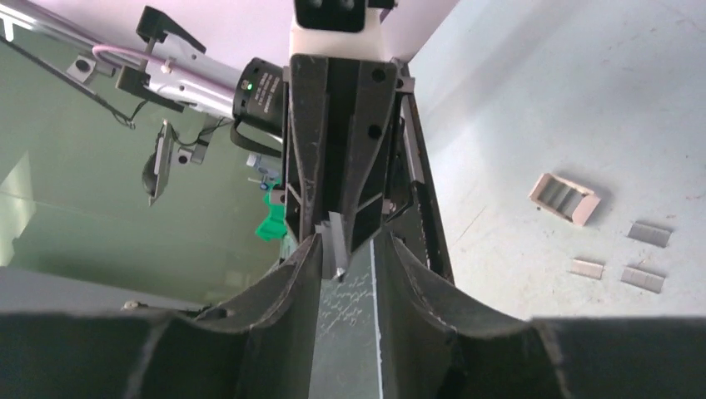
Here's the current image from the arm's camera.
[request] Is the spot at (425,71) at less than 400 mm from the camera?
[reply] no
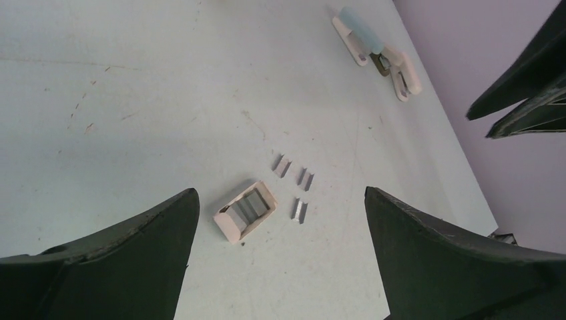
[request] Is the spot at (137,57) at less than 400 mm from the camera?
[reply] yes
